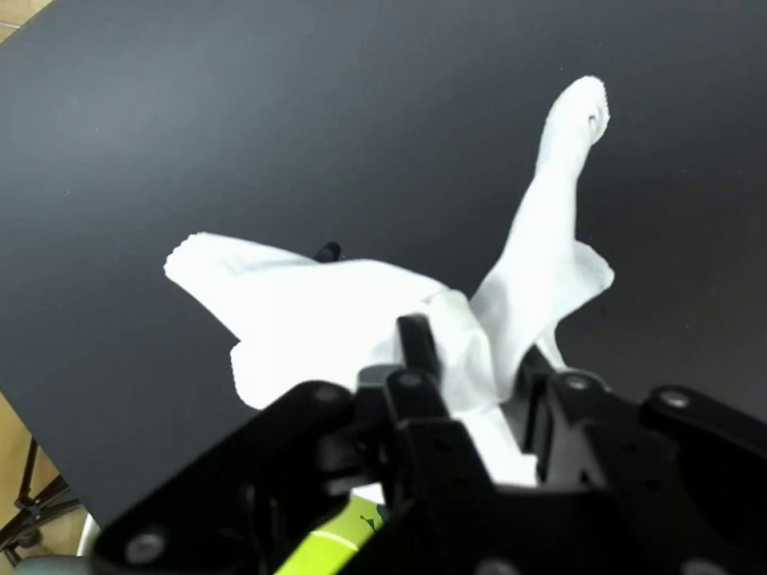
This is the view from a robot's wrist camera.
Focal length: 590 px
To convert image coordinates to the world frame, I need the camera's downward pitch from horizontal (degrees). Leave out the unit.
65
